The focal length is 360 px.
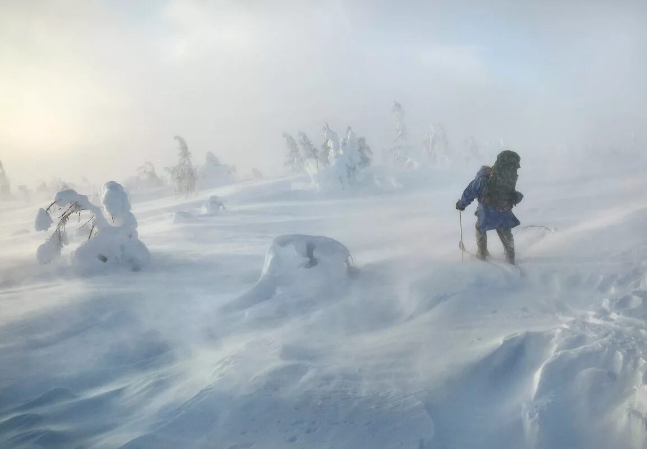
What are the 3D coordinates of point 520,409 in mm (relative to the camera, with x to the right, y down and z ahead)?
(1445, 1361, 2607)

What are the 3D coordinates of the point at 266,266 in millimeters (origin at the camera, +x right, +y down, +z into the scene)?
(-918, 670, 5699)

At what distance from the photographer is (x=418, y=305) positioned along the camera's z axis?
15.0 feet

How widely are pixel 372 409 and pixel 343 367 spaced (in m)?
0.61

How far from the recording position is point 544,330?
3.38 metres

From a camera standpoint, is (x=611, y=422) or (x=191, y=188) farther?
(x=191, y=188)

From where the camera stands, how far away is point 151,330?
458 centimetres

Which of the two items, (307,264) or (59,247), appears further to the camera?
(59,247)

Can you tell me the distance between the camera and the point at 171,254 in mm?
8508

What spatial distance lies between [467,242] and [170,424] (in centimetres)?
650

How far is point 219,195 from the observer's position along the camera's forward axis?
29.1m

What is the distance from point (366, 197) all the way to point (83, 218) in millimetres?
20269

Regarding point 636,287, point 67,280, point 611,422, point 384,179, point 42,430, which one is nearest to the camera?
point 611,422

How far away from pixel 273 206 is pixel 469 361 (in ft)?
60.7

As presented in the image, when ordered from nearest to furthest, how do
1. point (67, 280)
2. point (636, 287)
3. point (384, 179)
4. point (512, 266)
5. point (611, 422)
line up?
point (611, 422)
point (636, 287)
point (512, 266)
point (67, 280)
point (384, 179)

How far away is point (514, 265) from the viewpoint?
530 cm

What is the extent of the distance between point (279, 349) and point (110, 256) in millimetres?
5029

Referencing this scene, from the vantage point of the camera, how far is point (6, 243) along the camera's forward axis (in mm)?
15102

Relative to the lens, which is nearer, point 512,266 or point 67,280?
point 512,266

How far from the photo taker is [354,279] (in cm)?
582

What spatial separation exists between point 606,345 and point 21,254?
504 inches

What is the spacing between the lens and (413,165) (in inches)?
1542

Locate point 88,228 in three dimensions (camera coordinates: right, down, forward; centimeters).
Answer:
(-656, 10, 992)
